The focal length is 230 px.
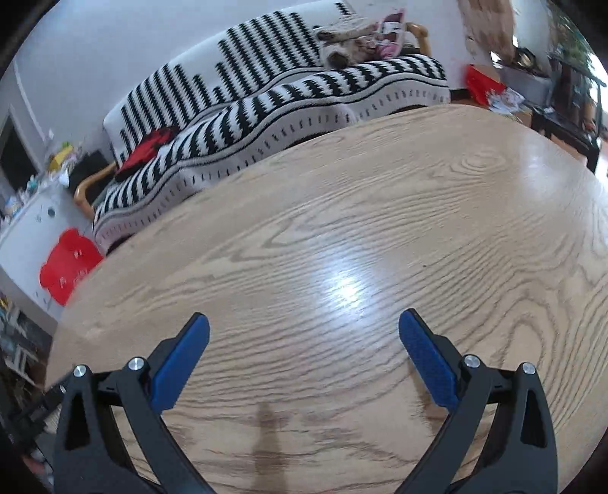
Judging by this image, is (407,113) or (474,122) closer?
(474,122)

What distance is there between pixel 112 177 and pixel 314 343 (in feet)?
4.659

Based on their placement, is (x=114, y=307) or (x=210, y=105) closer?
(x=114, y=307)

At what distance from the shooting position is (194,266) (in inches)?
9.80

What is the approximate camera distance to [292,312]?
0.169 meters

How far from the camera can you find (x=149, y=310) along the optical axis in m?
0.229

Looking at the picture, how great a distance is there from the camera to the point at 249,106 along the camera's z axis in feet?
2.202

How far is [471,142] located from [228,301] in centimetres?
34.8

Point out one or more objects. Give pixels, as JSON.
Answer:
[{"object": "dog", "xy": [342, 49]}, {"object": "red bag", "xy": [483, 87]}]

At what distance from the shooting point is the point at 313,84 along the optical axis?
0.617m

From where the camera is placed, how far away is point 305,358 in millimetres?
142

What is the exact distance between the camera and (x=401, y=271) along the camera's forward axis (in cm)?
15.9

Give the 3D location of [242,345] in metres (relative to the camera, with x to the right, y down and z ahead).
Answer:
(-0.048, 0.073, 0.163)

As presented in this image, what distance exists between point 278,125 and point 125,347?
2.262ft

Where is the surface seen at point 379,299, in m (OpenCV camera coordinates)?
(0.050, 0.034, 0.152)

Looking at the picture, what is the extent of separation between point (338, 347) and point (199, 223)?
0.264 m

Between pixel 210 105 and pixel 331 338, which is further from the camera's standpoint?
pixel 210 105

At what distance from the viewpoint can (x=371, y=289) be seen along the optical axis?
0.159 metres
